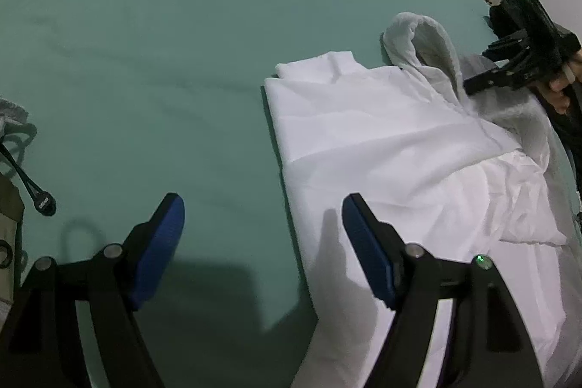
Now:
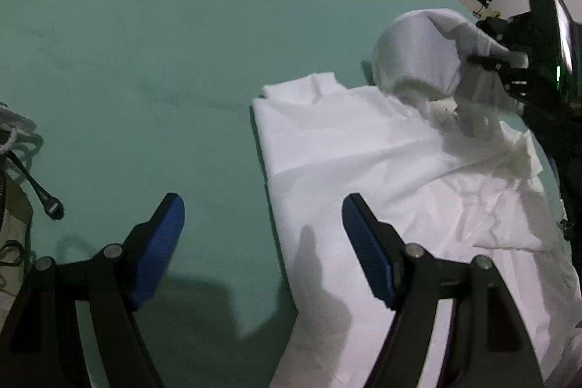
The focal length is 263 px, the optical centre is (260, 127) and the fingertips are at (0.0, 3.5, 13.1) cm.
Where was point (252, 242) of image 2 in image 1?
[266, 237]
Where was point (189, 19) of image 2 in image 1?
[196, 0]
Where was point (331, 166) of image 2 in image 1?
[353, 152]
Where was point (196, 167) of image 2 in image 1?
[203, 155]
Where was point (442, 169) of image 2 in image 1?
[469, 157]
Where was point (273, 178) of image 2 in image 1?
[289, 166]
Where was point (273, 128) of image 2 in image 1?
[288, 110]
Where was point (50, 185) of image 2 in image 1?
[43, 179]
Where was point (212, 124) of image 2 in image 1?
[220, 107]
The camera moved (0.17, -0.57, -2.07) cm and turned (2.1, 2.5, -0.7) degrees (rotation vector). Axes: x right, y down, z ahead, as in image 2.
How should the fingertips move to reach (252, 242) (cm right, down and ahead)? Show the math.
In image 1: (266, 237)
Lens distortion: small
Corrected for the turn = (266, 237) rotated by (-2.1, -2.5, 0.7) degrees = (253, 249)
Disparity in y = 249 − 242 = 7 px, too small to triangulate
Depth ≈ 15.4 cm
Right of the camera ≈ -0.5 cm
Down from the camera ≈ 7.2 cm
From the fingertips = (right, down, depth) − fingertips = (-0.5, 7.2, 15.4) − (0.0, 3.5, 13.1) = (-0.5, 3.7, 2.3) cm
Between the fingers? no
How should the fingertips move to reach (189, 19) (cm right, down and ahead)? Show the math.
In image 1: (196, 0)
Lens distortion: too large to triangulate
Depth ≈ 27.9 cm
Right of the camera ≈ -8.3 cm
Down from the camera ≈ -12.5 cm
From the fingertips = (right, down, depth) − fingertips = (-8.3, -12.5, 27.9) − (0.0, 3.5, 13.1) = (-8.3, -16.0, 14.8) cm
Between the fingers? no
